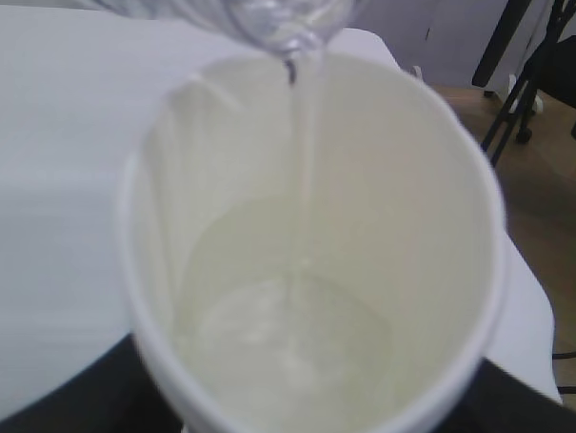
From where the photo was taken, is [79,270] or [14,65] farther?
[14,65]

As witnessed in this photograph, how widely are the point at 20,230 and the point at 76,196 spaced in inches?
1.31

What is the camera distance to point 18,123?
0.300 meters

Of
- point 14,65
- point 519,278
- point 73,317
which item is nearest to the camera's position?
point 73,317

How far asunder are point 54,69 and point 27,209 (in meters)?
0.165

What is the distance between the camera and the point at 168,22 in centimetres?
45.9

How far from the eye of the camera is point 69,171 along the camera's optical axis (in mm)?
270

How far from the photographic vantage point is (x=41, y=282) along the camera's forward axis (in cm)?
21.0

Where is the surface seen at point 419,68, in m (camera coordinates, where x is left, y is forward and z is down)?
(-0.427, 1.524, -0.482)

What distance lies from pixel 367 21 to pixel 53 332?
1382 mm

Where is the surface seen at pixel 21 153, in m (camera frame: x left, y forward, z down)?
(0.158, 0.277, -0.038)

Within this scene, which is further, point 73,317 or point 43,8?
point 43,8

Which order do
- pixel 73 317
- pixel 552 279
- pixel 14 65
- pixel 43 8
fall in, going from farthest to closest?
pixel 552 279
pixel 43 8
pixel 14 65
pixel 73 317

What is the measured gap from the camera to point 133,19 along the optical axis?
0.454 metres

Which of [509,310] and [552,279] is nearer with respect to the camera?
[509,310]

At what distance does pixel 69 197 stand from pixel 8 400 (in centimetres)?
11.4

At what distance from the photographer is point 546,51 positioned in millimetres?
1044

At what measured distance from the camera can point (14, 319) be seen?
0.195 meters

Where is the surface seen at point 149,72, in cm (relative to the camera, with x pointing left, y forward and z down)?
(11.0, 37.1, -11.5)

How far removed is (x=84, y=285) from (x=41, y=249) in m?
0.033

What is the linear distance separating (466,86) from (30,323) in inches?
64.95

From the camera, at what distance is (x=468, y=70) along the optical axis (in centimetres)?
155.9

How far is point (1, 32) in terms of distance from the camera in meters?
0.398
